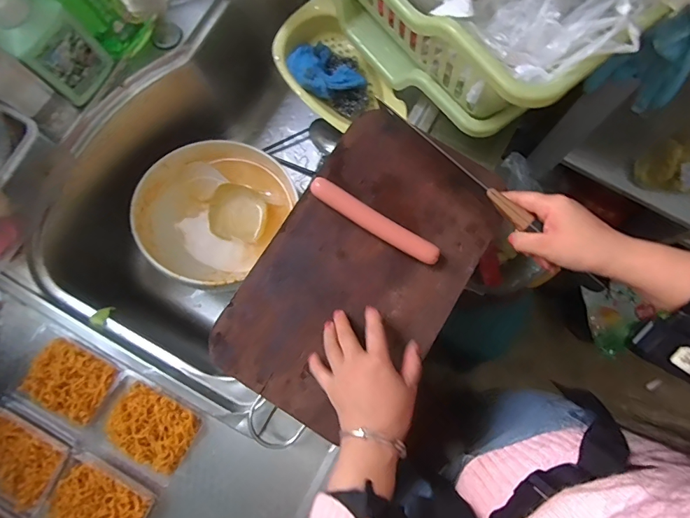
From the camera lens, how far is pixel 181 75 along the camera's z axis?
0.652 metres

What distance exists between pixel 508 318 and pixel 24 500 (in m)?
1.114

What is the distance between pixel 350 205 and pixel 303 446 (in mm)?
291

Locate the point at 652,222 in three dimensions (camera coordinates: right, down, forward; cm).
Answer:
(77.5, -9.1, 104.9)

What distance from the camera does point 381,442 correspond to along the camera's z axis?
35.2cm

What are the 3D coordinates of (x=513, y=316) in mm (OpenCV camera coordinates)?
(485, 164, 1198)

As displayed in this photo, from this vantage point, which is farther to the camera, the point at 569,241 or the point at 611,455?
the point at 569,241

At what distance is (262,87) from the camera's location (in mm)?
858

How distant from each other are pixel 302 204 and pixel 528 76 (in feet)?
0.877

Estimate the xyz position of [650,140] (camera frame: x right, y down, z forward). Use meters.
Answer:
(0.612, -0.238, 0.834)

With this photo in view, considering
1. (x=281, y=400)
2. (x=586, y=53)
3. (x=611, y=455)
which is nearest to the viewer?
(x=611, y=455)

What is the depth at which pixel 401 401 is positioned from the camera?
0.373 meters

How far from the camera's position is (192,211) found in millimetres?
665

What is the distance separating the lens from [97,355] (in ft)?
1.592

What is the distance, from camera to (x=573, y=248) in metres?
0.372

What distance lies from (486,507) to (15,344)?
55.4 centimetres

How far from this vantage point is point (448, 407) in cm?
117.7

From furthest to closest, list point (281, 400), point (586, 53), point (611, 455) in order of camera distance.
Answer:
point (281, 400), point (586, 53), point (611, 455)

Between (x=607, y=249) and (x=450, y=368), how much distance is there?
91.7cm

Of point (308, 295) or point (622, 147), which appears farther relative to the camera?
point (622, 147)

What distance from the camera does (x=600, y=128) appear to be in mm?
865

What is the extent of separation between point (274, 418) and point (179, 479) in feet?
0.389
